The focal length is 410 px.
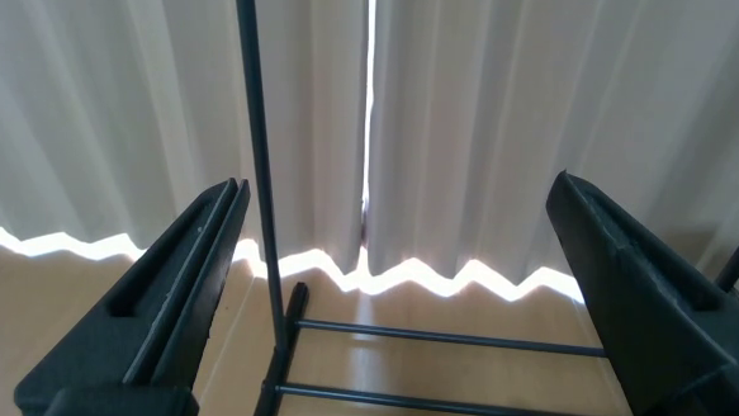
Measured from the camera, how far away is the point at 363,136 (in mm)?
864

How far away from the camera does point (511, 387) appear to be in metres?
0.84

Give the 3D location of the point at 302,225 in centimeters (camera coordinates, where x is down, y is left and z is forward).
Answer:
(4.2, 17.2, 104.6)

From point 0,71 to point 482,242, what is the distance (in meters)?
1.15

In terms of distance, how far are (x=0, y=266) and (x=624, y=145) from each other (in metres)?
1.52

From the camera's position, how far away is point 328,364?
858 millimetres

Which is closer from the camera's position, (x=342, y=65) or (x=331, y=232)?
(x=342, y=65)

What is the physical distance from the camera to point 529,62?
0.77 meters

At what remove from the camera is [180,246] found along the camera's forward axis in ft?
0.50

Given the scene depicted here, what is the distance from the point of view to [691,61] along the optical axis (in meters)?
0.72

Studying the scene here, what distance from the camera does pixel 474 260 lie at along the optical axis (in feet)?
3.49

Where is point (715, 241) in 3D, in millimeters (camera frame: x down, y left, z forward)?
(75, -768, 913)

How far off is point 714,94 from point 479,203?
1.533 feet

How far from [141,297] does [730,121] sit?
1.00 meters

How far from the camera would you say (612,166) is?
2.843 ft

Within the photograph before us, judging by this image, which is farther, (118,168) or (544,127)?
(118,168)

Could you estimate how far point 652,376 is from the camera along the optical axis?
0.417 ft

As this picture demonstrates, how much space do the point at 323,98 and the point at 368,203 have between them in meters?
0.26

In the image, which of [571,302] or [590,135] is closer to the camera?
[590,135]

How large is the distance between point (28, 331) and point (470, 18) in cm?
113.3

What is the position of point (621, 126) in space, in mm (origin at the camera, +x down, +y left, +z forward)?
(-163, -501, 818)
